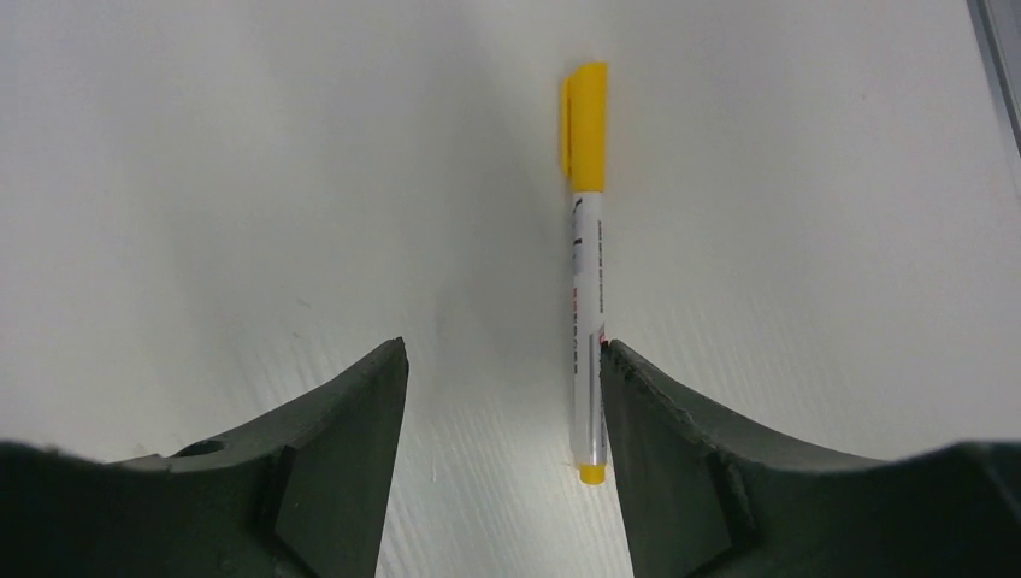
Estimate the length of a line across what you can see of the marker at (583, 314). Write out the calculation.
Physical span ≈ 14.1 cm
Endpoints: (583, 65), (583, 482)
Apparent span = 482 - 65 = 417 px
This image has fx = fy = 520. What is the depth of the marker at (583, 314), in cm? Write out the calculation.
Distance = focal length × physical span / apparent span = 520 × 14.1 / 417 = 17.6 cm
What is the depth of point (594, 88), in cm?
17.0
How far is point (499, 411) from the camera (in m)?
0.18
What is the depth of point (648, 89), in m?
0.18
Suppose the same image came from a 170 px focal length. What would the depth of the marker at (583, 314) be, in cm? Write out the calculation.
Distance = focal length × physical span / apparent span = 170 × 14.1 / 417 = 5.7 cm
